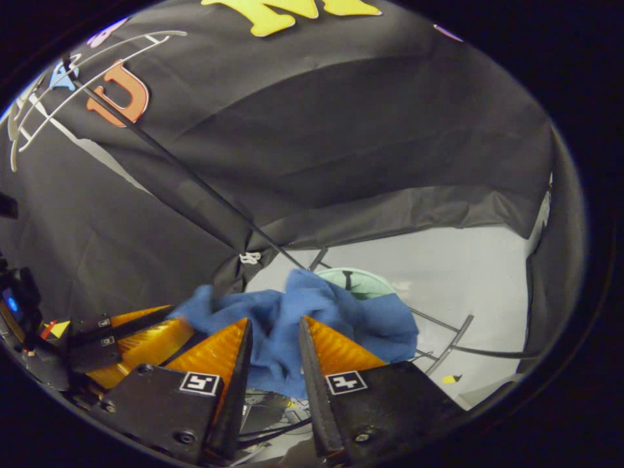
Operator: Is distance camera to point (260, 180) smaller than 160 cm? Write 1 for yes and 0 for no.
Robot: 1
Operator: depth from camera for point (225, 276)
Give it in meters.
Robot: 1.011 m.
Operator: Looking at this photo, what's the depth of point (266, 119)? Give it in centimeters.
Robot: 48.7 cm.
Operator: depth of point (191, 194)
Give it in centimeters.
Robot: 74.1 cm.
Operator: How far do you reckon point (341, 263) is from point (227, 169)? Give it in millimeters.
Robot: 661 mm.
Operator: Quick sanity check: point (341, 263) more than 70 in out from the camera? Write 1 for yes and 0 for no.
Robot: 0
